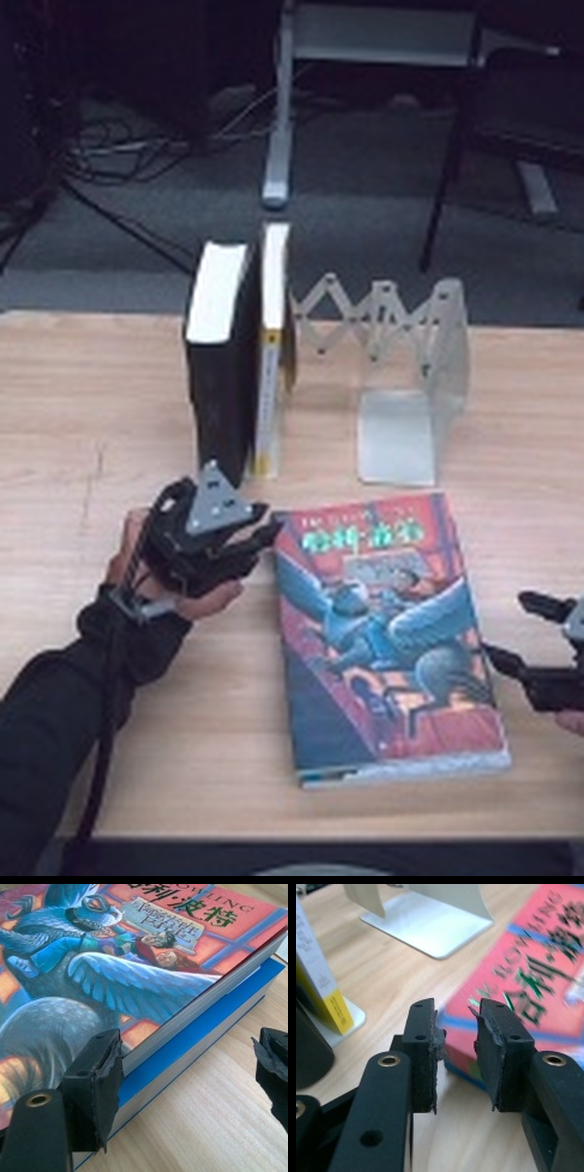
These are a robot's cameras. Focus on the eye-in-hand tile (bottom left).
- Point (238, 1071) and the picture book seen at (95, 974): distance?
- 11.3 centimeters.
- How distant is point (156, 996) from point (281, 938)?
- 11.1 centimeters.
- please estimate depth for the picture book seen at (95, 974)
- 15.1 centimeters.
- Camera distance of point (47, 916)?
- 18.3 centimeters.
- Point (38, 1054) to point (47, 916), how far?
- 11.0 centimeters.
